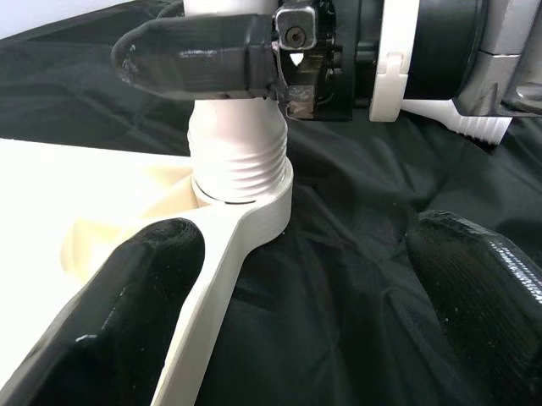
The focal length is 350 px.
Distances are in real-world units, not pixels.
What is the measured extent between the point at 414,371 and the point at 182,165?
0.560 ft

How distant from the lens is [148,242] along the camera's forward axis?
76mm

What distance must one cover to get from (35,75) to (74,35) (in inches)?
4.25

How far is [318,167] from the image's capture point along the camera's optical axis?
0.258 m

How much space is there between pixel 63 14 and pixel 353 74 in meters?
0.542

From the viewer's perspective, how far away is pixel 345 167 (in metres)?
0.256

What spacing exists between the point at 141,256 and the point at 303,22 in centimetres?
7.4

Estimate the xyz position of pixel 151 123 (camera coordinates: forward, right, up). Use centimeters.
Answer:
(29.8, -10.9, 7.0)

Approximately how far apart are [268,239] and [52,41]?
40.2cm

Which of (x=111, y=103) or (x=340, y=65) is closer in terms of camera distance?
(x=340, y=65)

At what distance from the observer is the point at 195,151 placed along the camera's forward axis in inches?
7.14

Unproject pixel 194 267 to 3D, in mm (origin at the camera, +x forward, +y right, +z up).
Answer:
(93, -22, -17)

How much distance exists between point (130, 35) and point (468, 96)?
10.8 cm

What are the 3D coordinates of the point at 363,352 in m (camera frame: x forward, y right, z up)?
(0.169, 0.043, -0.072)

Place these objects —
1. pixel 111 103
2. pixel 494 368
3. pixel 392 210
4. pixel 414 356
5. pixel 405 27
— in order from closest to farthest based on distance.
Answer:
pixel 494 368, pixel 405 27, pixel 414 356, pixel 392 210, pixel 111 103

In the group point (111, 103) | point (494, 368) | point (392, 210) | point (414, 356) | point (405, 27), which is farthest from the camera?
point (111, 103)

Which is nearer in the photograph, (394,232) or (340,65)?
(340,65)

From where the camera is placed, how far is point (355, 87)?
110mm

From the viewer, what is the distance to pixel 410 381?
0.159 metres

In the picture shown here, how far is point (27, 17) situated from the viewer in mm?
450

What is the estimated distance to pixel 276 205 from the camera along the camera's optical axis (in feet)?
0.649

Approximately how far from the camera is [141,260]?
0.226 ft

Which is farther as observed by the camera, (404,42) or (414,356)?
(414,356)
